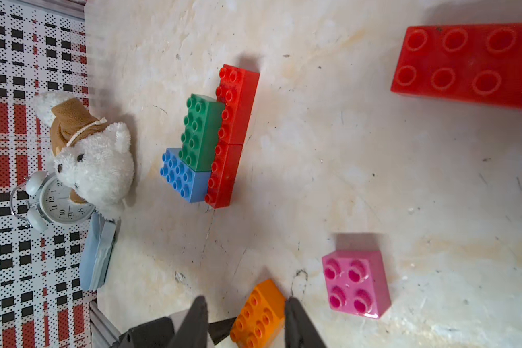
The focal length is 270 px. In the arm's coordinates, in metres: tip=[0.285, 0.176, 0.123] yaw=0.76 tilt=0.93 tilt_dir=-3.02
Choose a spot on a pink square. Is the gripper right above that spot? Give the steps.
Pink square: at (354, 283)
Spot straight below the gripper: (363, 256)
Offset right in the picture ~ -0.004 m
Offset up in the picture ~ -0.016 m
Picture right, in the arm's axes = (cos(yaw), sin(yaw)) = (cos(0.76), sin(0.76)) = (0.725, 0.689)
Picture up, in the arm's axes = (-sin(yaw), cos(yaw)) = (-0.689, 0.725)
Move = offset right * picture right + offset up * picture up = -0.004 * (0.725, 0.689) + (-0.016) * (-0.689, 0.725) = (0.008, -0.014) m
Target = tip + move = (0.285, 0.176) + (0.008, -0.014) = (0.293, 0.162) m
Length of the move = sqrt(0.008**2 + (-0.014)**2) = 0.016 m
Lined up (within 0.02 m)? 0.016 < 0.02, so yes
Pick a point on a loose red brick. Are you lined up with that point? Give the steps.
Loose red brick: at (489, 65)
Spot straight below the gripper: (363, 256)
Offset right in the picture ~ 0.058 m
Offset up in the picture ~ 0.092 m
Picture right, in the arm's axes = (cos(yaw), sin(yaw)) = (cos(0.76), sin(0.76)) = (0.725, 0.689)
Picture up, in the arm's axes = (-sin(yaw), cos(yaw)) = (-0.689, 0.725)
Move = offset right * picture right + offset up * picture up = 0.058 * (0.725, 0.689) + 0.092 * (-0.689, 0.725) = (-0.021, 0.107) m
Target = tip + move = (0.285, 0.176) + (-0.021, 0.107) = (0.264, 0.283) m
Length of the move = sqrt((-0.021)**2 + 0.107**2) = 0.109 m
Lined up (within 0.02 m)? 0.109 >= 0.02, so no
